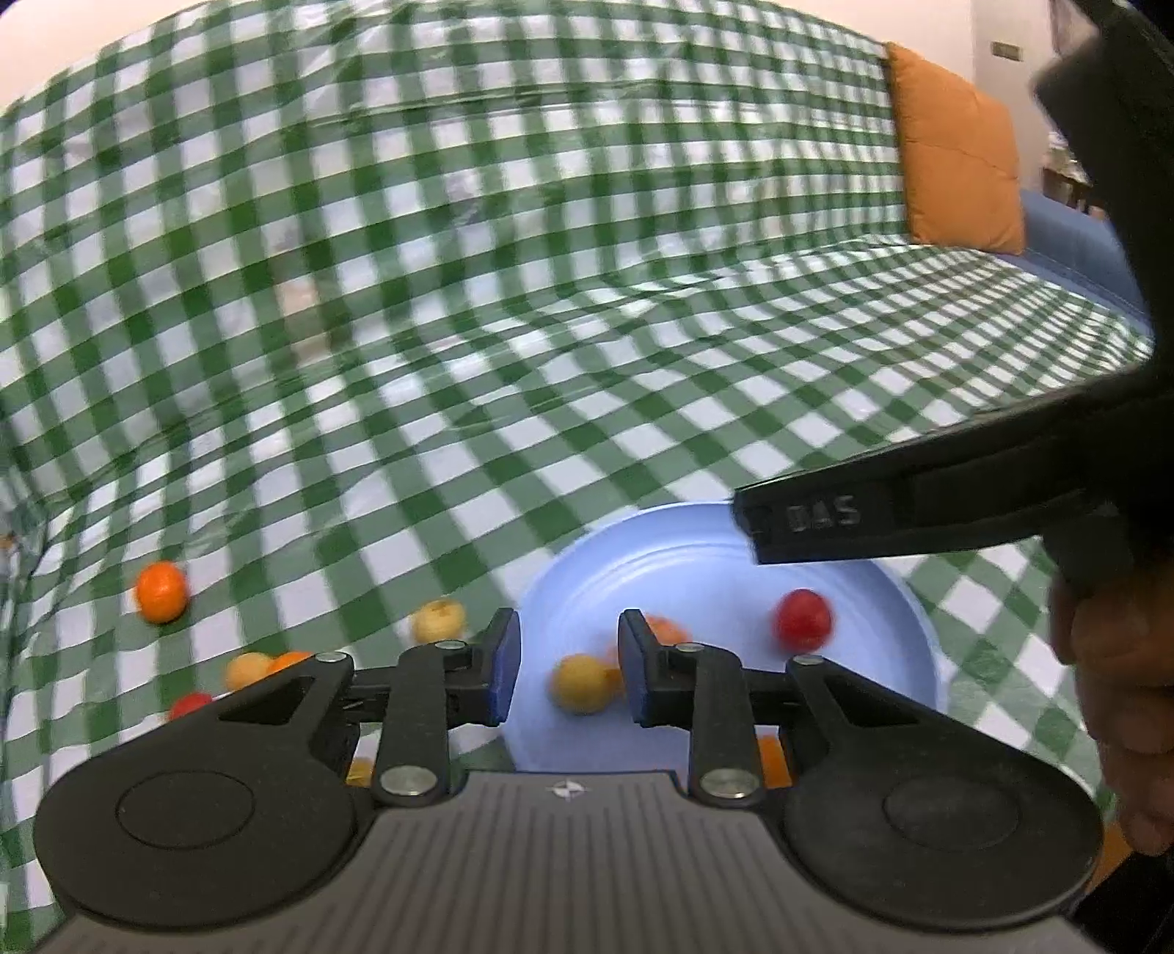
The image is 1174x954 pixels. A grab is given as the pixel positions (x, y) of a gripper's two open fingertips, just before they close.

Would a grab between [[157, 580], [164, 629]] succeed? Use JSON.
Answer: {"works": true}

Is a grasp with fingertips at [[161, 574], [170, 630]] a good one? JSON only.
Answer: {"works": true}

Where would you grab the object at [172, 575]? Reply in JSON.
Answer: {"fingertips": [[126, 627], [207, 570]]}

